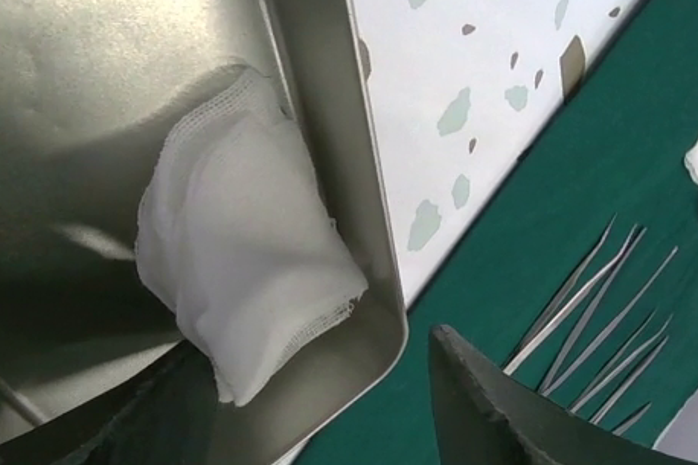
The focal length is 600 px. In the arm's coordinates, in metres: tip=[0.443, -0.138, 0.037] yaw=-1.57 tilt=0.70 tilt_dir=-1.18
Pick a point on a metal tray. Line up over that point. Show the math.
Metal tray: at (52, 9)
Going straight down, the gripper lands at: (276, 285)
Offset right in the picture: about -0.039 m
Offset up in the picture: about 0.078 m
Picture right, in the arm's axes = (cos(yaw), sin(yaw)) = (cos(-1.57), sin(-1.57)) = (0.001, -1.000)
Picture up, in the arm's axes = (-sin(yaw), cos(yaw)) = (1.000, 0.001)
Move = offset right * picture right + offset up * picture up = -0.039 * (0.001, -1.000) + 0.078 * (1.000, 0.001) = (0.078, 0.039) m
Goal = tip + move = (0.443, -0.138) + (0.078, 0.039) = (0.521, -0.099) m
Distance to move = sqrt(0.078^2 + 0.039^2) = 0.087 m
Lined up before moving (within 0.02 m)? 0.087 >= 0.02, so no
